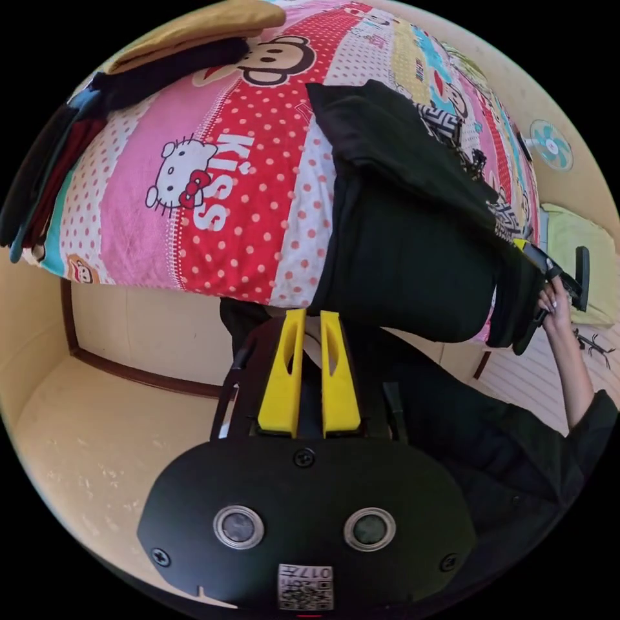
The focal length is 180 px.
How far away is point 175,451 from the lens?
613 mm

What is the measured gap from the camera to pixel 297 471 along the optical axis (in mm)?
43

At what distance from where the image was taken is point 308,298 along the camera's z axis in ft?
0.827

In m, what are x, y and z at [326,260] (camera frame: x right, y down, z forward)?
(0.017, -0.069, 0.220)

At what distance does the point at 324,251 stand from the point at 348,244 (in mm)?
31

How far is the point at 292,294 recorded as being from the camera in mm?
244

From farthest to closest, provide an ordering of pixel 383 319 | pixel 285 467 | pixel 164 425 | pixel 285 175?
pixel 164 425 → pixel 383 319 → pixel 285 175 → pixel 285 467

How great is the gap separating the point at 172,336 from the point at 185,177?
114.3 centimetres

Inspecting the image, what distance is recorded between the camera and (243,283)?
22.1 cm

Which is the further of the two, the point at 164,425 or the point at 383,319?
the point at 164,425

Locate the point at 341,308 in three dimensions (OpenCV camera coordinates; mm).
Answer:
(41, -11, 256)

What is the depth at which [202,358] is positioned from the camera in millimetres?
1056

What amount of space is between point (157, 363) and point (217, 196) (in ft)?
4.419

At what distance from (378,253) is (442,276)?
12.5 cm

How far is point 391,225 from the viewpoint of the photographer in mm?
209

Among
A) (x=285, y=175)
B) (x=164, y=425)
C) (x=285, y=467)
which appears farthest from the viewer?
(x=164, y=425)

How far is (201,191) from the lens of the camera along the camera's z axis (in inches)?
6.17

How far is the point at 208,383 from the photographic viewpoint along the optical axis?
1121 millimetres

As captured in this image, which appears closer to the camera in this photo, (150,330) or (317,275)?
(317,275)

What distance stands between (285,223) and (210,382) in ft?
4.213

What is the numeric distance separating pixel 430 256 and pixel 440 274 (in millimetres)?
39

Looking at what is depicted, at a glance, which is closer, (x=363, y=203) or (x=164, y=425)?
(x=363, y=203)

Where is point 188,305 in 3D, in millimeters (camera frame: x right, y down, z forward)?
(-743, -67, 942)
